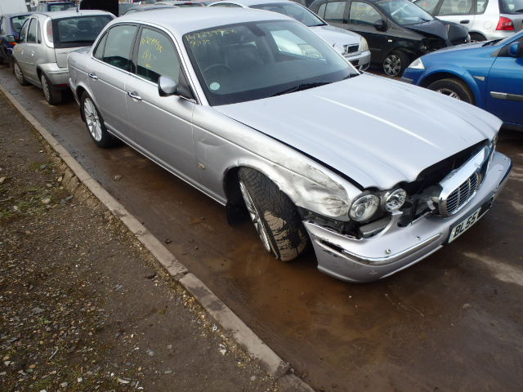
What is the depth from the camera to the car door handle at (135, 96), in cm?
344.3
